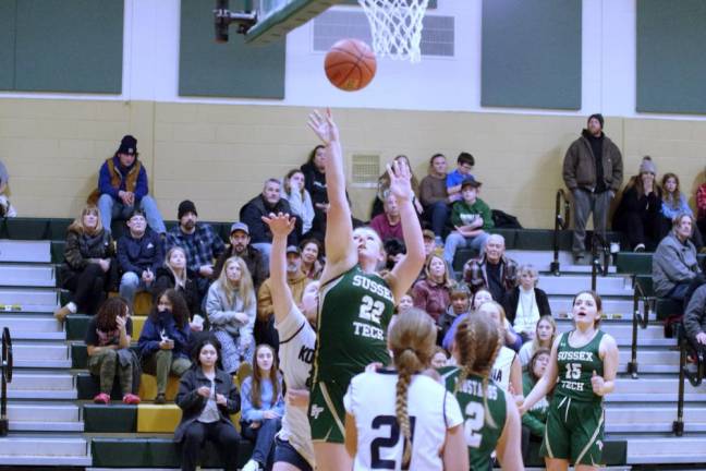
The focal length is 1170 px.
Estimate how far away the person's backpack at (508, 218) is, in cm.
1483.6
